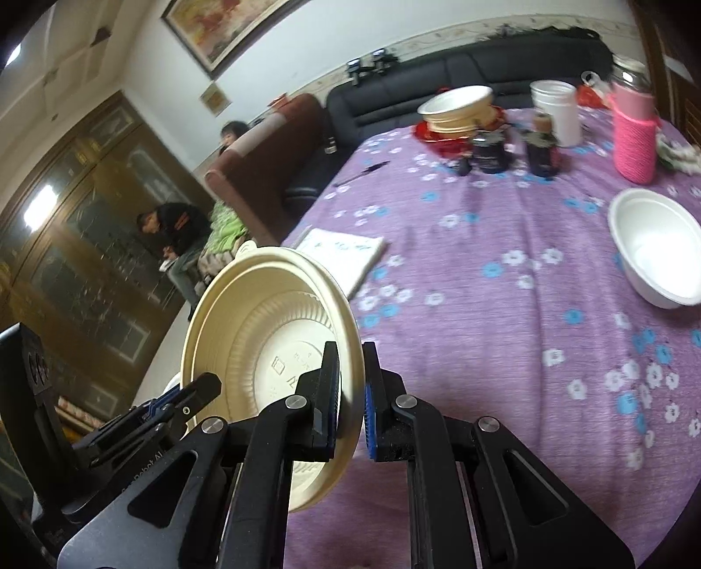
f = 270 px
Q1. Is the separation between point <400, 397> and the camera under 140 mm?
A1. Yes.

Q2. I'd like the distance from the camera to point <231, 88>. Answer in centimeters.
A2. 167.6 cm.

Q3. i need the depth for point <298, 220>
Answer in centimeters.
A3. 154.2 cm.

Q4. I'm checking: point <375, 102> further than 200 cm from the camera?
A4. No.

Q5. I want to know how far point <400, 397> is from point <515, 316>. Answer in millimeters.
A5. 206 mm.

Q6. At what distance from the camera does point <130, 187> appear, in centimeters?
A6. 214.4 cm.

